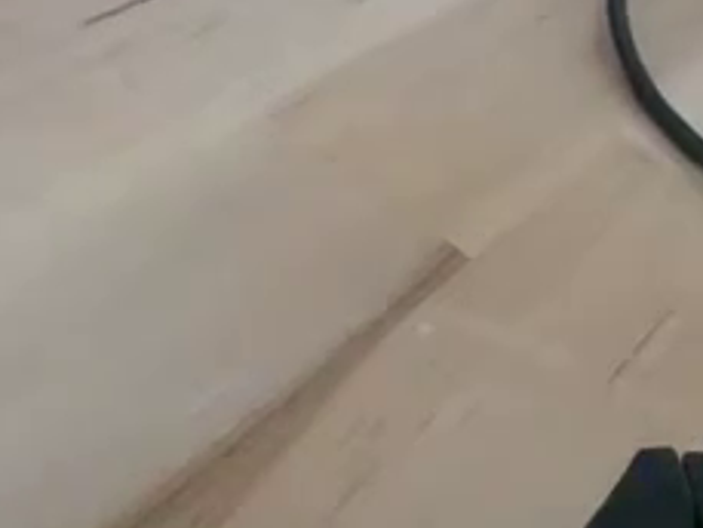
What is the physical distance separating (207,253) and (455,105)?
56mm

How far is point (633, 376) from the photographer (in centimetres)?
14.2

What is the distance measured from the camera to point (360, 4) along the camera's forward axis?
19.8cm

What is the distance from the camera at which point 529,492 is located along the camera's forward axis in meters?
0.126

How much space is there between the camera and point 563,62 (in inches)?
7.65

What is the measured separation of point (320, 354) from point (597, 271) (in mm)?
47

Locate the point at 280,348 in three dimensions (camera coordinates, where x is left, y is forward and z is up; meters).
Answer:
(0.009, 0.139, -0.011)

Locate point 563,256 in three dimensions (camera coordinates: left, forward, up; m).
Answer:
(-0.034, 0.157, 0.001)

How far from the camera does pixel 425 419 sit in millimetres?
133

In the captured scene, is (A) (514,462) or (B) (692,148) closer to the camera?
(A) (514,462)

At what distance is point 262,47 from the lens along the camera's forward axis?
0.603ft

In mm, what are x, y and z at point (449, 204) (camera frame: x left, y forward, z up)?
(-16, 162, 10)

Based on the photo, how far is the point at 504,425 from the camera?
13.3 cm

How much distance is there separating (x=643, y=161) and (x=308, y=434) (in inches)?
3.34

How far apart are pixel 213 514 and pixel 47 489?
0.060 feet

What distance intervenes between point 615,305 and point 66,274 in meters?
0.078

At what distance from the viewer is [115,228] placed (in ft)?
0.493

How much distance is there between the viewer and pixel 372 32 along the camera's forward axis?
19.2 cm
